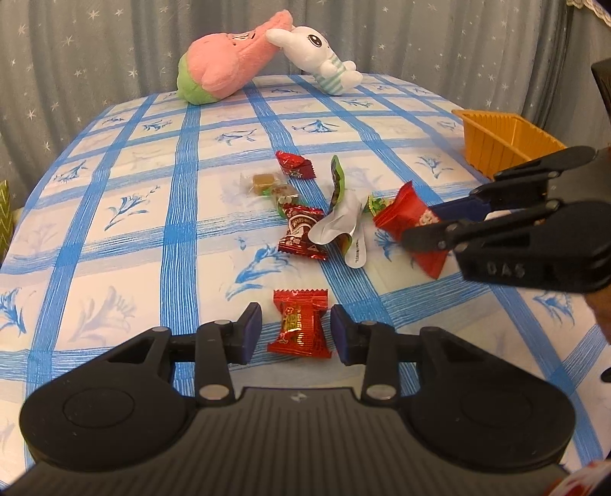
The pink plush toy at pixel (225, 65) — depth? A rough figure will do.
15 in.
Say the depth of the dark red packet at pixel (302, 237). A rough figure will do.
8 in.
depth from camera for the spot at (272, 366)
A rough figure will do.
6 in.
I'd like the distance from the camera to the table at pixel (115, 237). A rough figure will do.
8 in.
